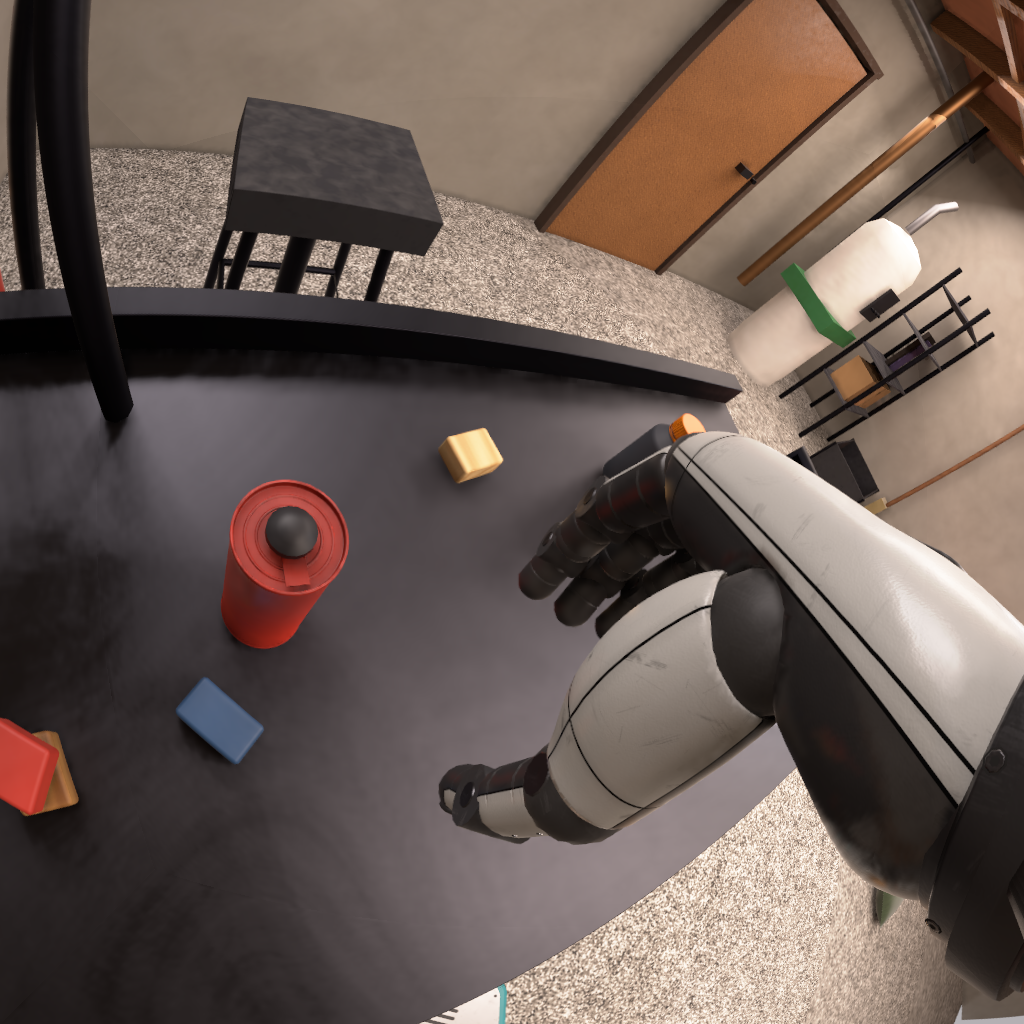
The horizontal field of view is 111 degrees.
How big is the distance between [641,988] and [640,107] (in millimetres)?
3856

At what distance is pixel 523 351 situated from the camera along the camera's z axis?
25.61 inches

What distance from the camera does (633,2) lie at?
1.599 metres

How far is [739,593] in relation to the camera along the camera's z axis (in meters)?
0.097

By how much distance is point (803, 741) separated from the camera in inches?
2.95

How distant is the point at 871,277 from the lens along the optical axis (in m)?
2.709

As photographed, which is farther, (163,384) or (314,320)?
(314,320)

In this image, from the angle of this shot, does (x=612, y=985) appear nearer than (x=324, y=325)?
No

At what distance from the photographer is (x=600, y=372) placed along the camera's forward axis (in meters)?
0.755

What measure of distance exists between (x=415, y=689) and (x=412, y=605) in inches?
3.05

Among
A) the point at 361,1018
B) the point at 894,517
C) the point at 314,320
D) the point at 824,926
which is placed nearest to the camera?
the point at 361,1018

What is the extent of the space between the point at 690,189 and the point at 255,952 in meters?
3.727

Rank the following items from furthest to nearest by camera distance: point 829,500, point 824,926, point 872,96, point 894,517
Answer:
point 894,517 > point 872,96 > point 824,926 > point 829,500

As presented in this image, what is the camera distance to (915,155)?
104.90 inches

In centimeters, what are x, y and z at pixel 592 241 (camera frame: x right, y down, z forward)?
(52.4, -176.0, 310.7)

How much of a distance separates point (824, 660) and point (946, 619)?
0.022 metres

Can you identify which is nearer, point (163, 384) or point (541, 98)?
point (163, 384)

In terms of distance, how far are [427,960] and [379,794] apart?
6.26 inches

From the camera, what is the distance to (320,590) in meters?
0.285

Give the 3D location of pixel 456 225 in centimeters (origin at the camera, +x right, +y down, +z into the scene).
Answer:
(-28.9, -149.0, 246.5)

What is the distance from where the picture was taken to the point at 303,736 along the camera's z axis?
0.371m

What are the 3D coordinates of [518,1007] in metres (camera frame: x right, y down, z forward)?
(0.019, 1.450, 1.066)

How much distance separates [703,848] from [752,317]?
3.883 m
